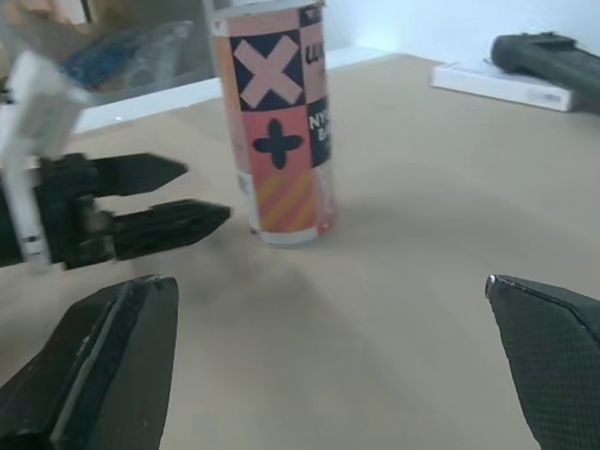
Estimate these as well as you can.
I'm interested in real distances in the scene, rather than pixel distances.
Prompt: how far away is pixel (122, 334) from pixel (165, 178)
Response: About 0.27 meters

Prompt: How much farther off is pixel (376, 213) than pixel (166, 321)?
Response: About 0.26 meters

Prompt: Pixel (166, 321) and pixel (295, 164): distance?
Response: About 0.21 meters

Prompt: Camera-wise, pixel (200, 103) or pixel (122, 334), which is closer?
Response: Pixel (122, 334)

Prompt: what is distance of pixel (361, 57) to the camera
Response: About 0.80 meters

